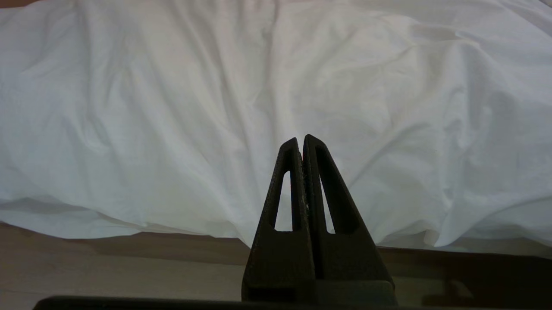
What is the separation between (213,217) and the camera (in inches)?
14.69

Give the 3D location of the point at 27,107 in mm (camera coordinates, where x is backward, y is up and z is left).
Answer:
(-420, 78, 374)

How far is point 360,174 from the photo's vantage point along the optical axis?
34.8 centimetres

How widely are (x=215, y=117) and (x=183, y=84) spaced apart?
7.5cm

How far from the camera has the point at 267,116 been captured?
380mm

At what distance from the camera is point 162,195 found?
38.8 centimetres

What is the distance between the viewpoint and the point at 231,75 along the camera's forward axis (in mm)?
405

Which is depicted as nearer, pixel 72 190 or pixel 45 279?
pixel 72 190

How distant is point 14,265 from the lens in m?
0.879

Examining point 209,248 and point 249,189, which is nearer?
point 249,189

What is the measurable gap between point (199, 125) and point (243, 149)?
6.9 cm

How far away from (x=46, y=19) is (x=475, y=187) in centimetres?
83.8

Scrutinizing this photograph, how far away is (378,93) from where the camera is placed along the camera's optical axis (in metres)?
0.361

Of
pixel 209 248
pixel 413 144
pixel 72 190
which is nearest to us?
pixel 413 144

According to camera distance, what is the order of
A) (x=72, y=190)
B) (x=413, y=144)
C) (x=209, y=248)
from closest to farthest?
(x=413, y=144) → (x=72, y=190) → (x=209, y=248)

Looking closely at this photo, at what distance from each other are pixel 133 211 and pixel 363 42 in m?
0.431

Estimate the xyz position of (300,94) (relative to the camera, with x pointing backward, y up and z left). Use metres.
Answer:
(-0.383, 0.088, -0.033)

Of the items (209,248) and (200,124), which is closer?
(200,124)

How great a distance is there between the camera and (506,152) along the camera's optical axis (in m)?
0.336

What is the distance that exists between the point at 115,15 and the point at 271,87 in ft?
1.165

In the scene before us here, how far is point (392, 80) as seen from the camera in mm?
368

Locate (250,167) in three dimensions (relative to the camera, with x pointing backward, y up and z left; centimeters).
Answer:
(-36.7, -1.0, 3.4)

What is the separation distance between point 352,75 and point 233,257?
0.616 m
